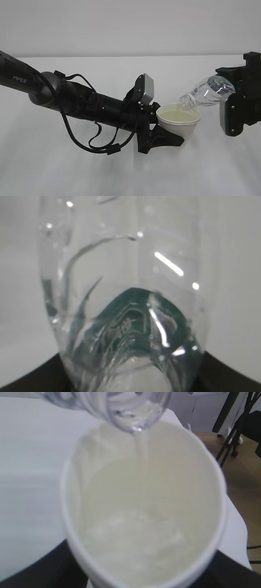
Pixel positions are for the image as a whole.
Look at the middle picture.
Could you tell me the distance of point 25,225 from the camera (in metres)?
0.23

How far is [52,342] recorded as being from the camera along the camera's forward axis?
31.9cm

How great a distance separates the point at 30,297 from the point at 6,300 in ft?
0.11

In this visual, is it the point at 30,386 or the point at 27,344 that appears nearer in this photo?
the point at 30,386

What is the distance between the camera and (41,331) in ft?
0.95

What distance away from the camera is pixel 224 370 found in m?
0.07

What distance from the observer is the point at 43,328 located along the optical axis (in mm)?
292

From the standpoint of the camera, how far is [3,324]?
22.7 cm

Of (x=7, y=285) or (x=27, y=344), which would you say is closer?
(x=7, y=285)

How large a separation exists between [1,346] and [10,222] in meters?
0.14

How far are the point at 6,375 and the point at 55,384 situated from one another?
0.23 meters

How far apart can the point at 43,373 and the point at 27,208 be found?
0.715ft

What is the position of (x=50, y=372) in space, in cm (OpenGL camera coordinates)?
(-2.8, -3.0, -7.0)

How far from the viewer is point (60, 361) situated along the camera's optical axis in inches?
3.07

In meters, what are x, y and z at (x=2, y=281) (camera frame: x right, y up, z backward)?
(-0.139, 0.005, -0.217)

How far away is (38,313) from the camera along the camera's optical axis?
0.909ft

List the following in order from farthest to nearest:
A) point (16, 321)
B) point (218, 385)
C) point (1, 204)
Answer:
point (16, 321)
point (1, 204)
point (218, 385)
